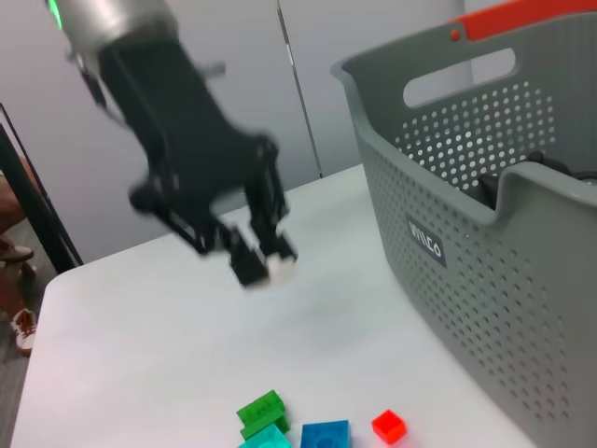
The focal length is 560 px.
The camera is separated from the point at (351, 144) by 84.8 cm.
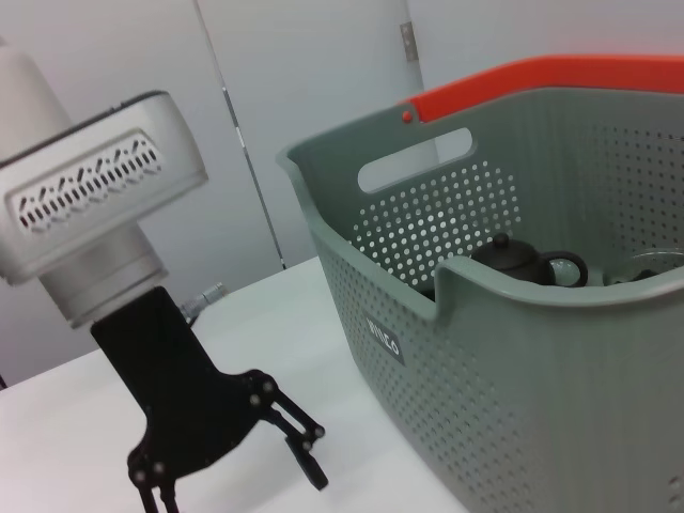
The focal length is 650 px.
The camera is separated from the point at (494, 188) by 59.9 cm.
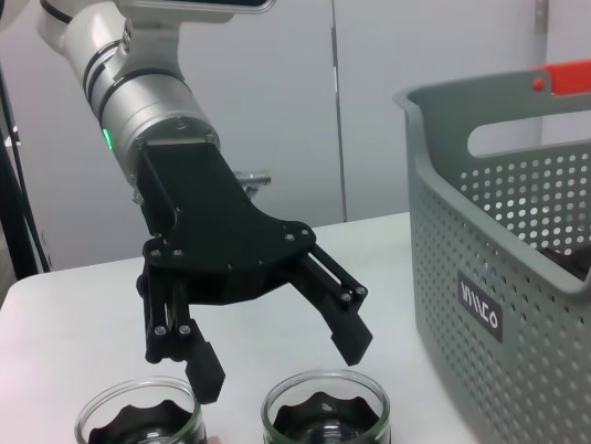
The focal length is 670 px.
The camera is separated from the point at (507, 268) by 33.4 cm.
